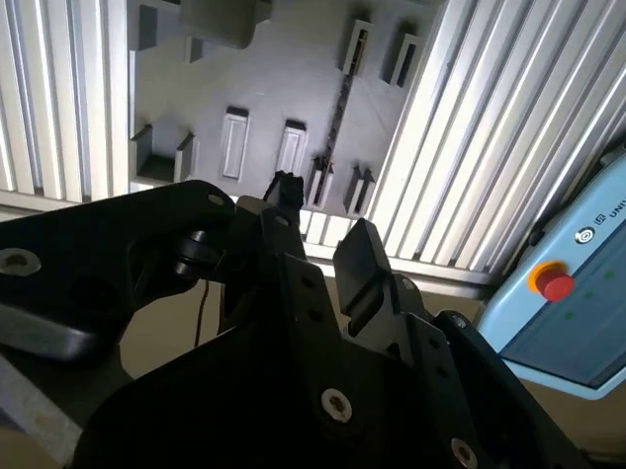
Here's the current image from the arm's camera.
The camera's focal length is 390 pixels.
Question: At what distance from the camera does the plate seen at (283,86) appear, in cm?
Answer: 30.0

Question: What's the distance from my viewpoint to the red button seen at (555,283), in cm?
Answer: 35.0

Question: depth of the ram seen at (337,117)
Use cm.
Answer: 31.1

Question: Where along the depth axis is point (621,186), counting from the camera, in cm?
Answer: 32.8

